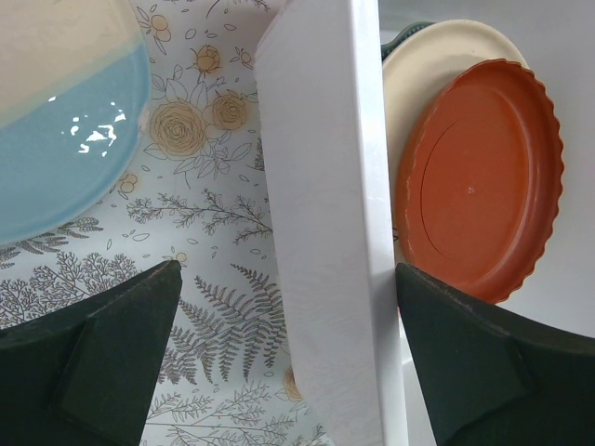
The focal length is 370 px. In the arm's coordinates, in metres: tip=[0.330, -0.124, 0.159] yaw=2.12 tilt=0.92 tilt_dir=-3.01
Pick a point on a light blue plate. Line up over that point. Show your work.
Light blue plate: at (69, 130)
Spot straight below the gripper: (200, 238)
Gap right in the picture ≈ -0.083 m
Gap up in the picture ≈ 0.073 m
Picture right, in the arm's axes = (cos(yaw), sin(yaw)) = (cos(2.12), sin(2.12)) = (-0.522, 0.853)
Picture up, in the arm's axes = (-sin(yaw), cos(yaw)) = (-0.853, -0.522)
Move = gap right · picture right + gap up · picture up = -0.083 · (-0.522, 0.853) + 0.073 · (-0.853, -0.522) = (-0.019, -0.109) m
Goal = tip + move = (0.330, -0.124) + (-0.019, -0.109) = (0.311, -0.233) m
Distance to move = √((-0.019)² + (-0.109)²) = 0.111 m
Lined up already (within 0.02 m)? 0.111 ≥ 0.02, so no
